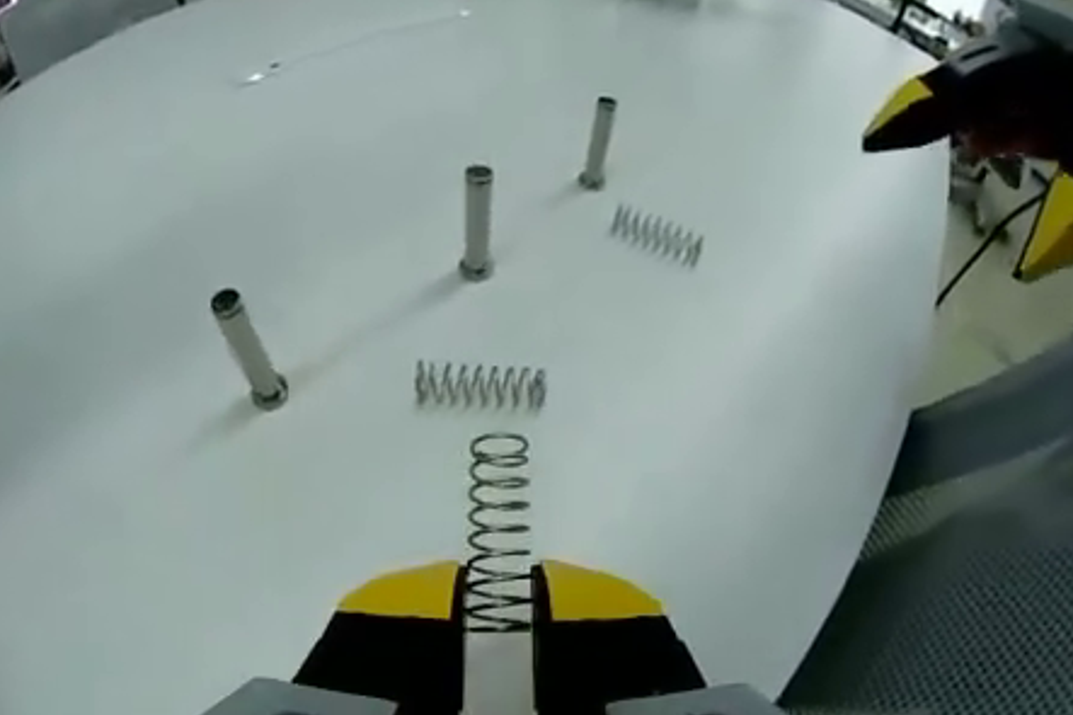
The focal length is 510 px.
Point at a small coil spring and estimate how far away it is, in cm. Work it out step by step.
Location: (652, 233)
Edges: (613, 217), (701, 253)
Apparent size = √((701 − 613)² + (253 − 217)²) = 95 px
True size ≈ 5.4 cm
Distance from the camera = focal length × true size ÷ apparent size = 510 × 5.4 ÷ 95 = 29.0 cm
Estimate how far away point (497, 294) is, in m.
0.24
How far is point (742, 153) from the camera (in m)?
0.36
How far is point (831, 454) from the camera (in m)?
0.20
